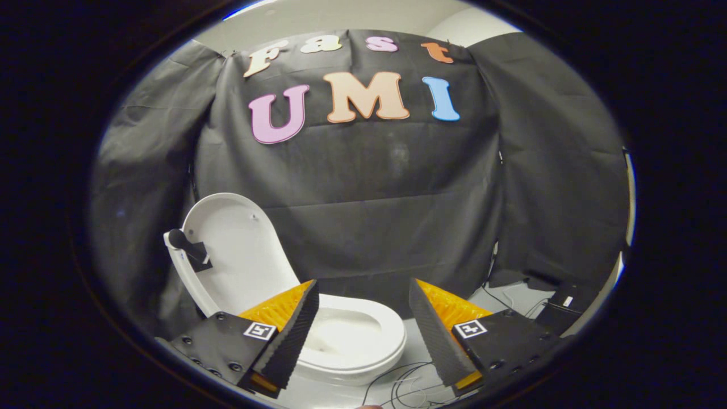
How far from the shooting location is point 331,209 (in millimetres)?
759

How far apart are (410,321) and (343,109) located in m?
1.142

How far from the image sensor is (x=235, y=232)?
44.7 centimetres

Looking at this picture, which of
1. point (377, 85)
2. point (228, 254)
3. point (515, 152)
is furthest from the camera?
point (515, 152)

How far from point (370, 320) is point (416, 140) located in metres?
0.784

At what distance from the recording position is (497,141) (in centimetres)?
82.7

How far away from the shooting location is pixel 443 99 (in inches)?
26.98

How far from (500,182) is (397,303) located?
93.9 cm

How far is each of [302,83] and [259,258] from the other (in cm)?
83.1

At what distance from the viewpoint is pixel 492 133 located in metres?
0.811

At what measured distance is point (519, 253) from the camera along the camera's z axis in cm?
83.4

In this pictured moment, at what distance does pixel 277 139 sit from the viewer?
0.669 meters

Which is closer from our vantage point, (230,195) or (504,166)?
(230,195)

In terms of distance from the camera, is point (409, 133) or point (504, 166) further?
point (504, 166)

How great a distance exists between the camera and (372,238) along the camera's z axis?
0.793 meters

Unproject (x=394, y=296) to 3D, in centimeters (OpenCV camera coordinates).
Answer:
(12.8, 46.7, 80.9)

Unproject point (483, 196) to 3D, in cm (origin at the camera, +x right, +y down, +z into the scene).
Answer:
(59.2, -9.0, 82.7)
